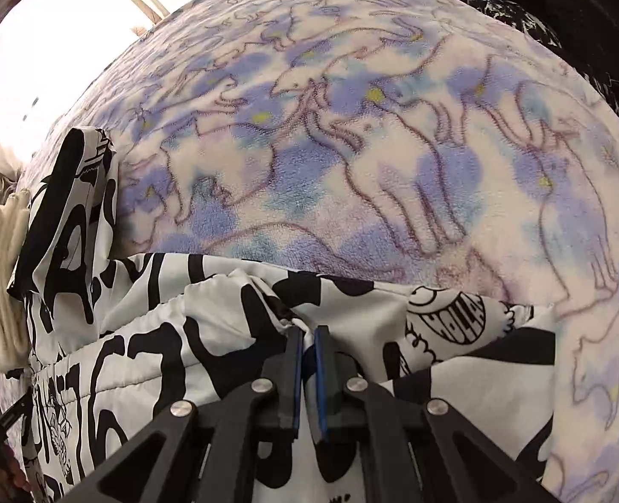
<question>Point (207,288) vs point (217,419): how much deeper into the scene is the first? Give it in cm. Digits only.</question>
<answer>6.3</answer>
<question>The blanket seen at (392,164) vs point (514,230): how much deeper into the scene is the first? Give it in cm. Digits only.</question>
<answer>3.0</answer>
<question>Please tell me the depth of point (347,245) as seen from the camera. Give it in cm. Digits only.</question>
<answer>12.7</answer>
